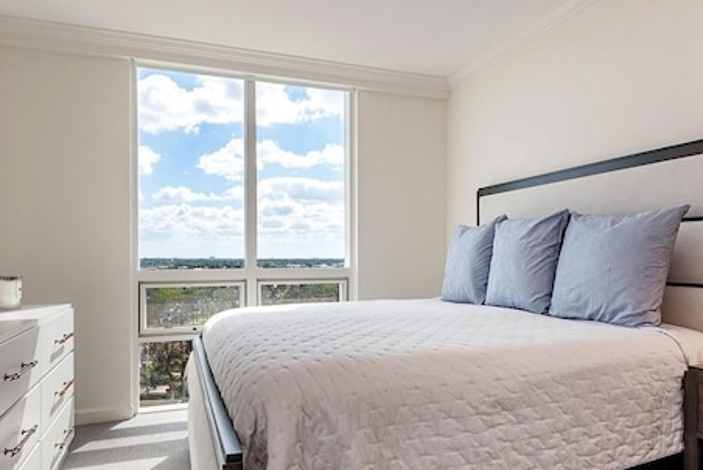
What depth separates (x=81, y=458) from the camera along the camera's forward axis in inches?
106

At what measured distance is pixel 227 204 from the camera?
379 centimetres

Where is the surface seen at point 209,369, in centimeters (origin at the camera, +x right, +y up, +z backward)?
(-57, -54, -199)

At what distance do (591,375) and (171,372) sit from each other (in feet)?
9.79

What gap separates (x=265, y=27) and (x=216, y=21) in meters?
0.29

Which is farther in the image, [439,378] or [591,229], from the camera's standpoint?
[591,229]

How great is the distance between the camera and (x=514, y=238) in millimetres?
2639

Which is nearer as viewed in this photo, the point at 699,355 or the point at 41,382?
the point at 699,355

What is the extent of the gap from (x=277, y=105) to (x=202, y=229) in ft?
3.68

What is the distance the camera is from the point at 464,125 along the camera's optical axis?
4.07m

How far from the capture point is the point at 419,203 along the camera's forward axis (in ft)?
13.9

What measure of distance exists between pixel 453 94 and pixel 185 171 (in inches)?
88.9

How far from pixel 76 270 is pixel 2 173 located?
73 centimetres

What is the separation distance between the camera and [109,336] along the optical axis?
3371mm

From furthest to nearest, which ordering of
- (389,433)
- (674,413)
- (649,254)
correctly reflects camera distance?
(649,254), (674,413), (389,433)

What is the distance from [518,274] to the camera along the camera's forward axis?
2.53 metres

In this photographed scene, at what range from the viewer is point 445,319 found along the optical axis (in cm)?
217

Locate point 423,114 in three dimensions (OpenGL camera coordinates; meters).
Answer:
(0.62, 1.02, -4.25)

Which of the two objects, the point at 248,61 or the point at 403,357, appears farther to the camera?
the point at 248,61

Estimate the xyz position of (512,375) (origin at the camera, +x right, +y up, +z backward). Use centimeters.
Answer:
(48, -42, -145)

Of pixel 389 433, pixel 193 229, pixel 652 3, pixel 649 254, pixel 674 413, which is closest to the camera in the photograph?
pixel 389 433

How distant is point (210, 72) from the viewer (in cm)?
372

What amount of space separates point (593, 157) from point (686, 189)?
669 millimetres
